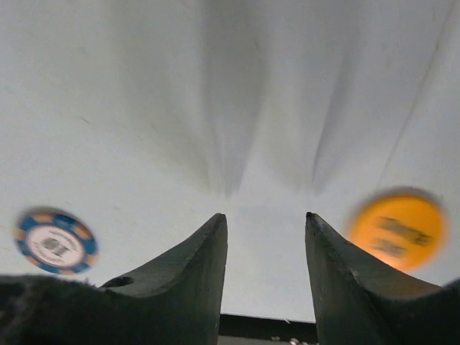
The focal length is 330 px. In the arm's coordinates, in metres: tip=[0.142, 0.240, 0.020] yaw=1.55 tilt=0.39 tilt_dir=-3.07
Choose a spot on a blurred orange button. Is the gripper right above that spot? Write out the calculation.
Blurred orange button: pixel (398, 227)
Where the gripper would land: (267, 205)
Gap right in the picture ≈ 0.067 m
Gap up in the picture ≈ -0.014 m
Picture right, in the arm's axes = (cos(yaw), sin(yaw)) = (cos(1.55), sin(1.55)) = (0.021, 1.000)
Picture up, in the arm's axes = (-sin(yaw), cos(yaw)) = (-1.000, 0.021)
Move = gap right · picture right + gap up · picture up = 0.067 · (0.021, 1.000) + (-0.014) · (-1.000, 0.021) = (0.015, 0.067) m
Target = tip + move = (0.142, 0.240) + (0.015, 0.067) = (0.157, 0.307) m
Length of the move = √(0.015² + 0.067²) = 0.069 m
Lined up (within 0.02 m)? 0.069 ≥ 0.02, so no
